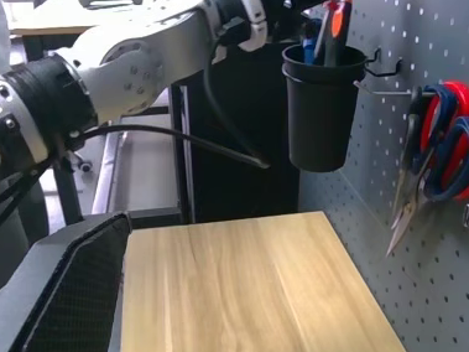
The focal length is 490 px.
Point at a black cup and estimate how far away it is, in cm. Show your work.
Location: (328, 127)
Endpoints: (288, 107), (354, 110)
Size in pixels = √((354 - 288)² + (110 - 107)²) = 66 px
Real size ≈ 6.3 cm
Distance = focal length · real size / size in pixels = 490 · 6.3 / 66 = 46.8 cm
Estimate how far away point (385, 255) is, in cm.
51.1
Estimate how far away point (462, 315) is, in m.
0.382
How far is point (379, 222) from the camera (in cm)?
52.1
